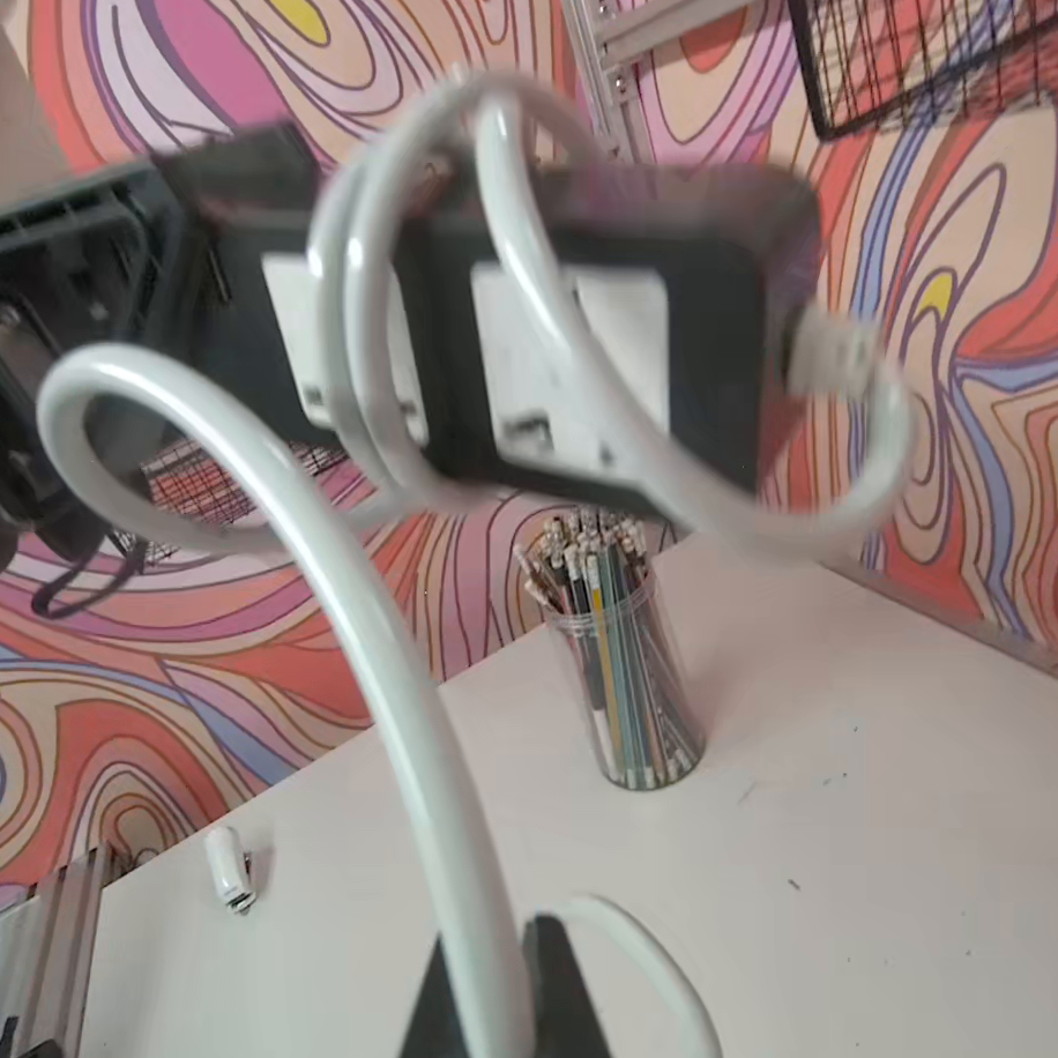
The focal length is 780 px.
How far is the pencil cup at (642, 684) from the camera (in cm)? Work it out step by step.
Actual size ≈ 7.1 cm
Edges: (584, 703), (680, 673)
Apparent size = √((680 - 584)² + (703 - 673)²) = 101 px
Distance from the camera = focal length × actual size / apparent size = 780 × 7.1 / 101 = 54.8 cm
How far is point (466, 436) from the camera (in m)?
0.145
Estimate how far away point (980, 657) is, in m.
0.560
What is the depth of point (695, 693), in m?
0.635
